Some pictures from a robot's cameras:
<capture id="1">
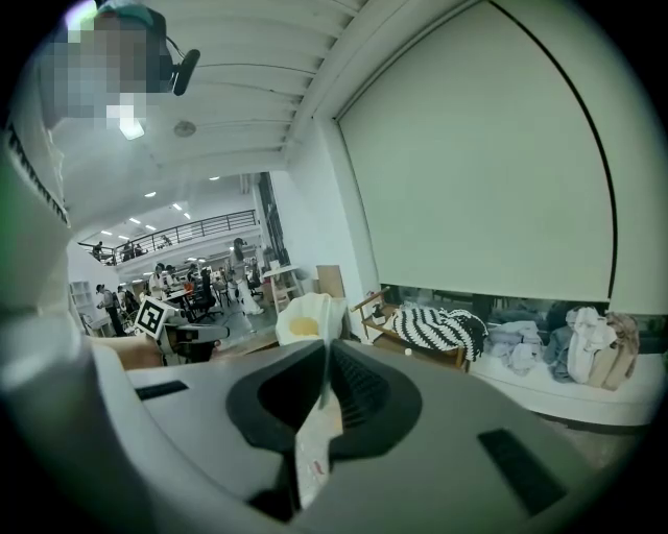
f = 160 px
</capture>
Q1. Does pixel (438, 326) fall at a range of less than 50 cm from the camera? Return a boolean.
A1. false

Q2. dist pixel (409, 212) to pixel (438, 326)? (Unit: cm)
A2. 83 cm

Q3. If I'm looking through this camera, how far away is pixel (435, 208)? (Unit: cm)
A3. 92 cm

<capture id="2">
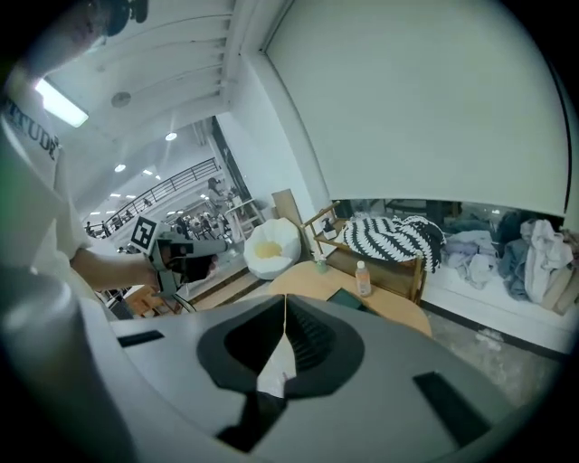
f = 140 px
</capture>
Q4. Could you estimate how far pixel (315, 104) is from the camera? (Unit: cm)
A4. 88 cm

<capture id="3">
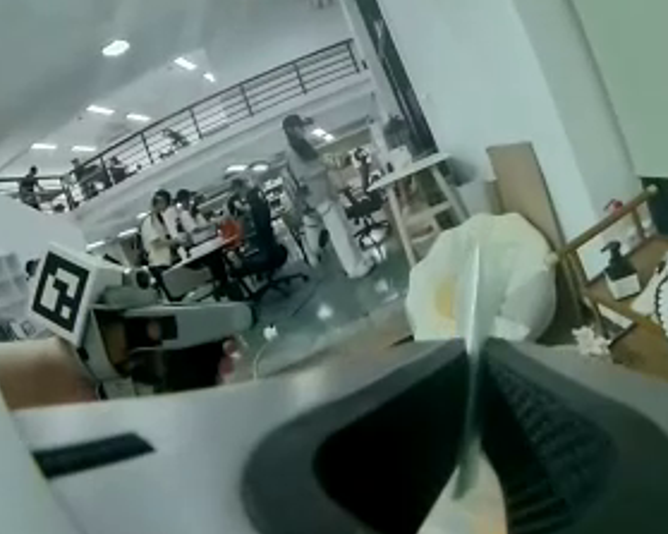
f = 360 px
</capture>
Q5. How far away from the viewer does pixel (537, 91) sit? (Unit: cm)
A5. 105 cm

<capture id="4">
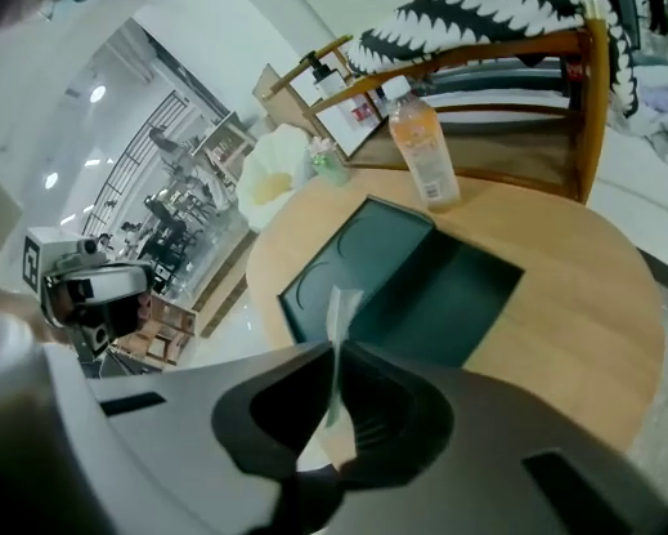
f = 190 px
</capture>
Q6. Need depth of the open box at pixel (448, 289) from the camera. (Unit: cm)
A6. 23 cm

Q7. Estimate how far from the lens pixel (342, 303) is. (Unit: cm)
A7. 11 cm

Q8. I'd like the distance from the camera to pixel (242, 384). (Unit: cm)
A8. 6 cm

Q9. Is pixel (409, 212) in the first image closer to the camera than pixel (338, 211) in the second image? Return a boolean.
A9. true

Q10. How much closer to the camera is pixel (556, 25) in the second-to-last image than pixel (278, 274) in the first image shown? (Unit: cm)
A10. 152 cm

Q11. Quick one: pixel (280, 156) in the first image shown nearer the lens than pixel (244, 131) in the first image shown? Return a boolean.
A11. false

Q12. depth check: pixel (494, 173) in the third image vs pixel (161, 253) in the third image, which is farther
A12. pixel (161, 253) in the third image

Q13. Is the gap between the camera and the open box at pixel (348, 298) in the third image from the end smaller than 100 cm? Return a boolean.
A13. true

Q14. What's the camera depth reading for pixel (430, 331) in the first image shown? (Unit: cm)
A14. 65 cm

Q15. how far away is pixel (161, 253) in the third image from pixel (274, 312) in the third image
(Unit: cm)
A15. 159 cm

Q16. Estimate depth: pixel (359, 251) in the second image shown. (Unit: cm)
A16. 60 cm

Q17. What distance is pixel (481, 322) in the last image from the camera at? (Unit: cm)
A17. 19 cm

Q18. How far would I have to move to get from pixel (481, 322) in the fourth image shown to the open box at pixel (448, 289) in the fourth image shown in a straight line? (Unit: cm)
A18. 6 cm

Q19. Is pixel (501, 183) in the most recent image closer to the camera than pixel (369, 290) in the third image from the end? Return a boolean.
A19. true

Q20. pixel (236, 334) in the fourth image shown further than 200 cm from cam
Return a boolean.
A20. false

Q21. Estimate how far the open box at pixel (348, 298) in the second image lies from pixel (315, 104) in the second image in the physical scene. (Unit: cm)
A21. 141 cm

